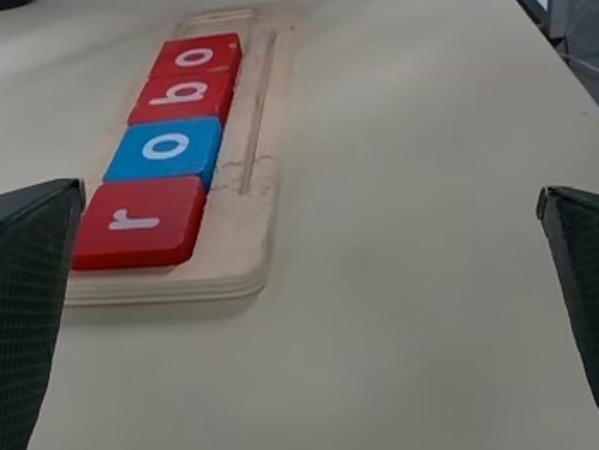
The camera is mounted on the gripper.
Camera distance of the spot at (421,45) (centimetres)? 25.3cm
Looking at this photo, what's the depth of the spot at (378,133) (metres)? 0.214m
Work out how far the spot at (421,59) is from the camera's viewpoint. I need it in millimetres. 245mm
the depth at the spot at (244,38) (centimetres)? 27.1cm
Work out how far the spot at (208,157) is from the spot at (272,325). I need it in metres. 0.060m
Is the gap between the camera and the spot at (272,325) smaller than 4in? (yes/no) no
